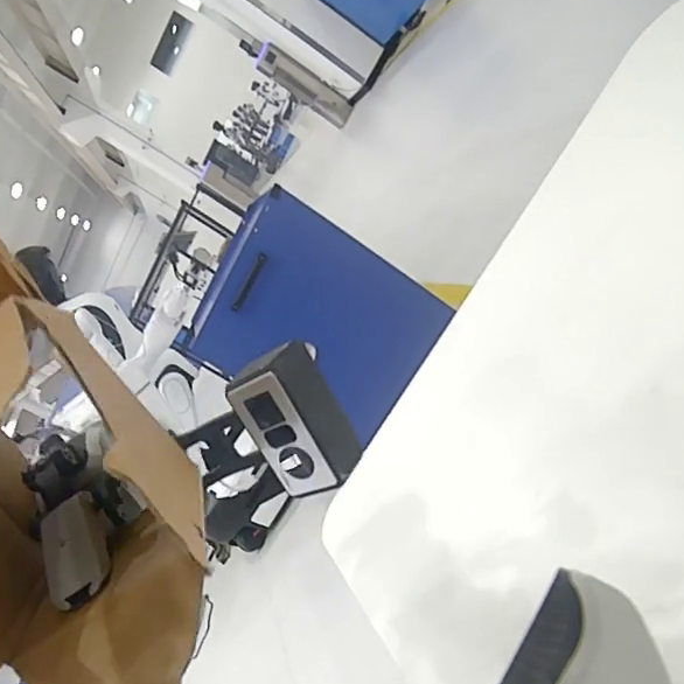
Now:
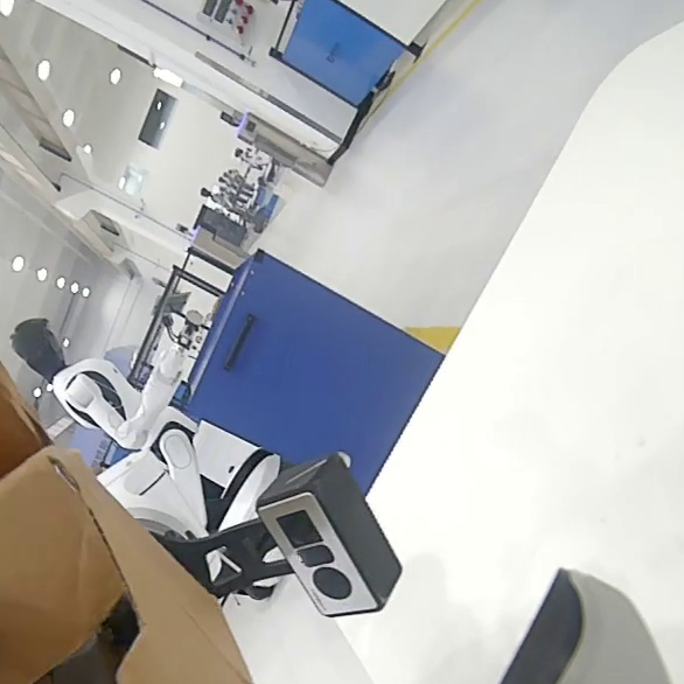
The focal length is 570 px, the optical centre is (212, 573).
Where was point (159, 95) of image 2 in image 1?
[174, 17]
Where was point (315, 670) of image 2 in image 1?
[298, 623]
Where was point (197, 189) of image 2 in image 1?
[210, 122]
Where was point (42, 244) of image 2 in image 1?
[43, 171]
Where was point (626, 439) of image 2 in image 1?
[625, 383]
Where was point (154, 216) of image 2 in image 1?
[163, 148]
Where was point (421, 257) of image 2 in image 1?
[437, 210]
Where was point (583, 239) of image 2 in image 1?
[602, 187]
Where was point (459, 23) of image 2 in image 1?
out of view
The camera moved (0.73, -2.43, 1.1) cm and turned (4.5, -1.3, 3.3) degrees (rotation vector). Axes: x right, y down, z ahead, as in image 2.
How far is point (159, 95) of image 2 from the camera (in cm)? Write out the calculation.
In image 1: (174, 17)
Lens distortion: too large to triangulate
Estimated depth ≈ 542.2 cm
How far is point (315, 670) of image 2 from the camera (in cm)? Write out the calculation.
In image 1: (298, 623)
Lens distortion: small
Without the rotation = (298, 623) rotated by (-4.5, 1.3, -3.3) degrees = (316, 663)
Disparity in y = 663 − 670 = -7 px, too small to triangulate
Estimated depth ≈ 211.5 cm
